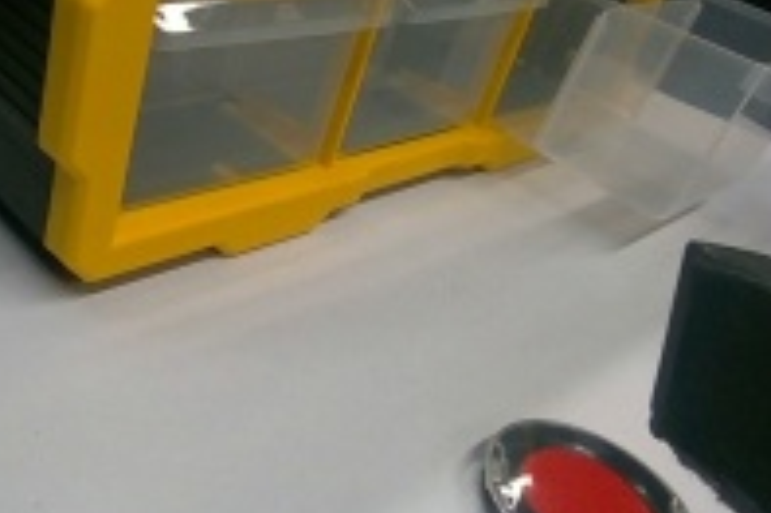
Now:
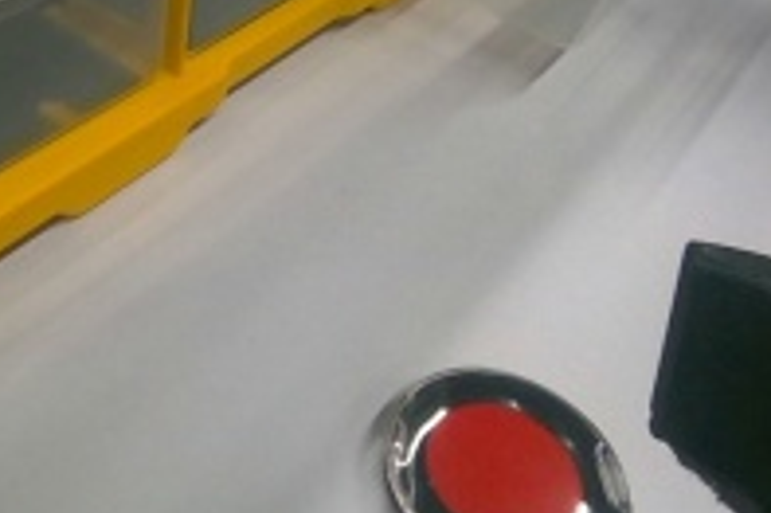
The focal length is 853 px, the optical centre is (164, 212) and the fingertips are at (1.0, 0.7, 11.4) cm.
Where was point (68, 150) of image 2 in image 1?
[237, 196]
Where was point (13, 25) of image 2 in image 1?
[201, 108]
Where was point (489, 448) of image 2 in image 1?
[576, 483]
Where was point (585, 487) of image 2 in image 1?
out of view
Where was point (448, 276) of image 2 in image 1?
[542, 362]
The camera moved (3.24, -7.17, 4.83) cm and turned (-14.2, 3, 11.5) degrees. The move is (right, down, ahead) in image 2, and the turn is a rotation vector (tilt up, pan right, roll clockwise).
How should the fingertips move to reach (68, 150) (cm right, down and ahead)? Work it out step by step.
Same point in image 1: (237, 196)
Lens distortion: small
Without the rotation = (237, 196) rotated by (14.2, -3, -11.5) degrees = (168, -30)
Shift in y = -30 − 150 = -180 px
Pixels from centre = -30 − 212 = -242 px
Depth = (focal length × move down − pixels from centre × move ahead) / shift = (853 × (-7.17) − (-242) × 4.83) / (-180) = (-6116.01 − (-1168.86)) / (-180) = -4947.15 / (-180) = 27.5 cm
Right of the camera = (x − centre x) × depth / focal length = (68 − 164) × 27.5 / 853 = -3.1 cm
Down from the camera = (y − centre y) × depth / focal length = (150 − 212) × 27.5 / 853 = -2.0 cm
Offset = (right, down, depth) − fingertips = (-3.1, -2.0, 27.5) − (1.0, 0.7, 11.4) = (-4.1, -2.7, 16.1) cm
Between the fingers? no
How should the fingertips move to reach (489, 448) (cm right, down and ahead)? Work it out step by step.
Same point in image 1: (576, 483)
Lens distortion: small
Without the rotation = (576, 483) rotated by (14.2, -3, -11.5) degrees = (532, 184)
Shift in y = 184 − 448 = -264 px
Pixels from centre = 184 − 212 = -28 px
Depth = (focal length × move down − pixels from centre × move ahead) / shift = (853 × (-7.17) − (-28) × 4.83) / (-264) = (-6116.01 − (-135.24)) / (-264) = -5980.77 / (-264) = 22.7 cm
Right of the camera = (x − centre x) × depth / focal length = (489 − 164) × 22.7 / 853 = 8.6 cm
Down from the camera = (y − centre y) × depth / focal length = (448 − 212) × 22.7 / 853 = 6.3 cm
Offset = (right, down, depth) − fingertips = (8.6, 6.3, 22.7) − (1.0, 0.7, 11.4) = (7.6, 5.6, 11.3) cm
Between the fingers? no
